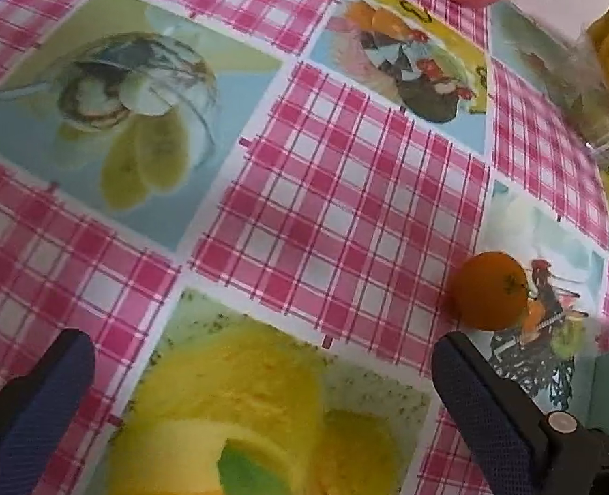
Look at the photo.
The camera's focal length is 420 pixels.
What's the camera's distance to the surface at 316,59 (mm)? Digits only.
207

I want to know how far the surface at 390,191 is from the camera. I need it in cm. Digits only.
19.6

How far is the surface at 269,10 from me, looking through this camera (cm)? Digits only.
20.8

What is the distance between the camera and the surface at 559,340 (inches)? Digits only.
8.2

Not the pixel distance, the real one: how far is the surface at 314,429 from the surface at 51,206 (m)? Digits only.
0.132

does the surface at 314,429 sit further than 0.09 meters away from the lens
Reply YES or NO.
YES

